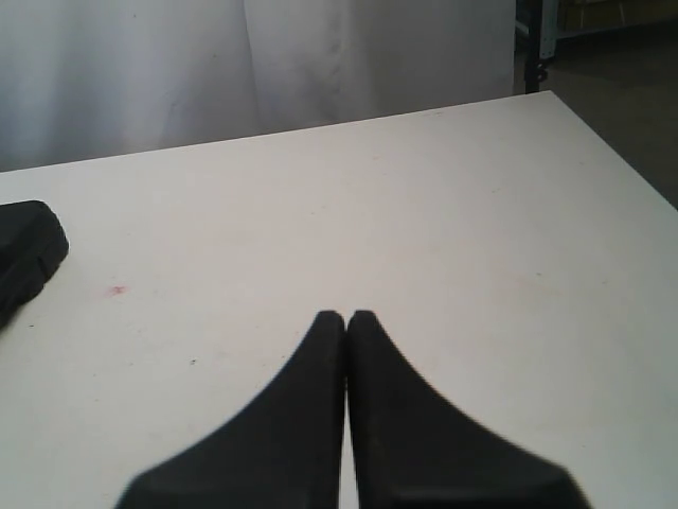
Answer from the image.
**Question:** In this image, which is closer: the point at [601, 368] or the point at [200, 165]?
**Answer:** point at [601, 368]

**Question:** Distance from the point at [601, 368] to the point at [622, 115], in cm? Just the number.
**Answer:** 208.8

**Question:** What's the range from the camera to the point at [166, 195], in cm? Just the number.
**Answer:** 58.5

